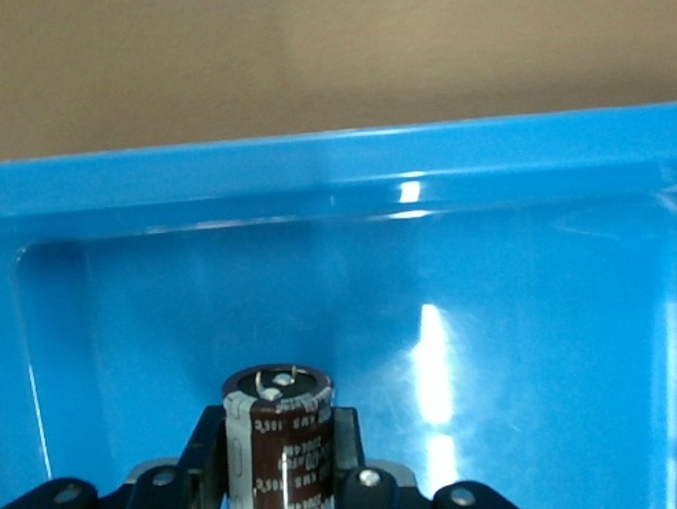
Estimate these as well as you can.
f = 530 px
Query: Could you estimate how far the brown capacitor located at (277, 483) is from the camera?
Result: Approximately 133 mm.
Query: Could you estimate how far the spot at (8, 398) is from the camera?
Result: Approximately 165 mm.
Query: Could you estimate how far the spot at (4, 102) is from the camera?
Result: Approximately 163 mm.
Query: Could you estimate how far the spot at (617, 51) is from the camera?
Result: Approximately 167 mm.
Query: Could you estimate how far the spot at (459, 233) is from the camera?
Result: Approximately 171 mm.
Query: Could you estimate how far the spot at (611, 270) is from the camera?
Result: Approximately 175 mm.
